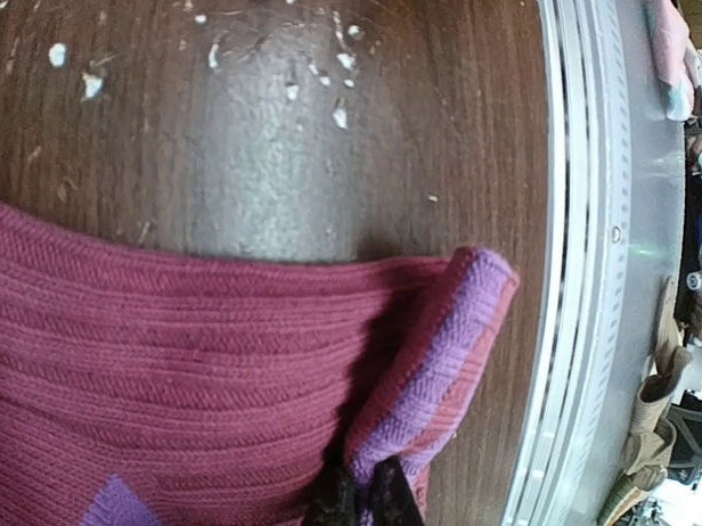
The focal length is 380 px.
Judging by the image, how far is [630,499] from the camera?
0.380 meters

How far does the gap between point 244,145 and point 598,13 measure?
24.6cm

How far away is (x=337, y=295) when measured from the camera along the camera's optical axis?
81 millimetres

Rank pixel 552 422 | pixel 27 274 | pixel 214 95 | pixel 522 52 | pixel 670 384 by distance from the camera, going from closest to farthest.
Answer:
pixel 27 274
pixel 214 95
pixel 522 52
pixel 552 422
pixel 670 384

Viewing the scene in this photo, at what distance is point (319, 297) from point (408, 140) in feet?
0.158

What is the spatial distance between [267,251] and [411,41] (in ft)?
0.227

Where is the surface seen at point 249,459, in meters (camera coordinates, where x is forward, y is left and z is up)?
(0.069, 0.021, -0.039)

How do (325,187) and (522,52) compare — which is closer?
(325,187)

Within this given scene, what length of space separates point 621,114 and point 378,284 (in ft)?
0.749

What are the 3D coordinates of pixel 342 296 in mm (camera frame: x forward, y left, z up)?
(81, 2, -7)

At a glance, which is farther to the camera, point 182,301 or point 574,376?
point 574,376

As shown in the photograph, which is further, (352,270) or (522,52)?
(522,52)

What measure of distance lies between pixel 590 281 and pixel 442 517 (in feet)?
0.474

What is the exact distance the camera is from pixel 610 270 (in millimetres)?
199

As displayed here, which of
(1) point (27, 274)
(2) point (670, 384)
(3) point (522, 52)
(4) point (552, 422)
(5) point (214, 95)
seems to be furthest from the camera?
(2) point (670, 384)

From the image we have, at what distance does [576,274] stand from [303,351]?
15.8 centimetres

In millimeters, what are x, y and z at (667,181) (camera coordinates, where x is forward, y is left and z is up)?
(326, -356, 94)

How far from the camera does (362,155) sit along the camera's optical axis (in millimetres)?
89

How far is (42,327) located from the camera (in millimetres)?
48

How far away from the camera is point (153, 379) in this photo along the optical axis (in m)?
0.059

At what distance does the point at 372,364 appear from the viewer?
8.7cm

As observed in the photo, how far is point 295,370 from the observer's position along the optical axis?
7.4cm

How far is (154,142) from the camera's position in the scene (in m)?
0.062
